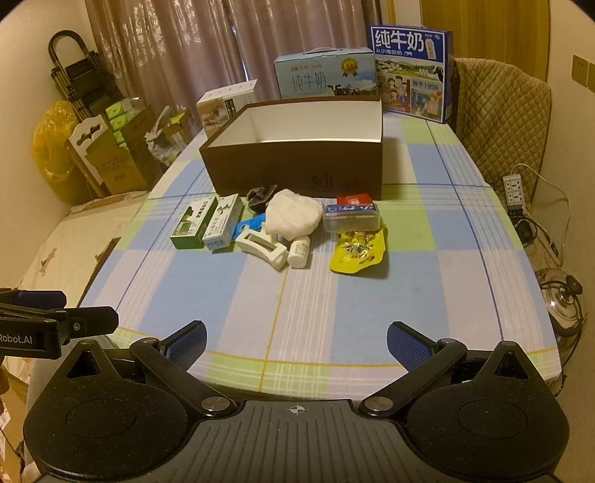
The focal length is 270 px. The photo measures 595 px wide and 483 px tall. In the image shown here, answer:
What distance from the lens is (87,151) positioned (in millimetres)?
1069

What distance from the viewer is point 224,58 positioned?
1368 millimetres

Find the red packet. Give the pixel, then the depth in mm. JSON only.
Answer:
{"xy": [353, 198], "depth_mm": 459}

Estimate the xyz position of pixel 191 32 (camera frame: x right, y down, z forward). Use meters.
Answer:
(-0.657, -1.408, 1.220)

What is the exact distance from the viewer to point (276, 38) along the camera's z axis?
125.5cm

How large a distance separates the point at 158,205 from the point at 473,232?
0.668 meters

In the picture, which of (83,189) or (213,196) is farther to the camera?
(83,189)

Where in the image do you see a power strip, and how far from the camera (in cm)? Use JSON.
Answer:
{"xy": [514, 193], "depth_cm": 75.0}

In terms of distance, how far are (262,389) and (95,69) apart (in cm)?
235.7

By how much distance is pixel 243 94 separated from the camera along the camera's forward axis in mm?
688

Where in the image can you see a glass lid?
[563,301]

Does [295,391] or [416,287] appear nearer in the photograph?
[295,391]

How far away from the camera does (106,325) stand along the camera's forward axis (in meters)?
0.152

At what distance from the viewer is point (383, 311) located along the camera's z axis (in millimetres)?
336

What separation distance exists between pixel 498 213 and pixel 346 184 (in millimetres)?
291

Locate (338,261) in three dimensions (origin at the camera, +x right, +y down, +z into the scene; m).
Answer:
(0.060, 0.006, 0.395)

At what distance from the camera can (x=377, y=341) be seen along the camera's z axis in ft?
1.018

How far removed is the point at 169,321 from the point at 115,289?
0.546 ft

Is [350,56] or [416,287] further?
[350,56]

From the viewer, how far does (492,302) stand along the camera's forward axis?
305mm
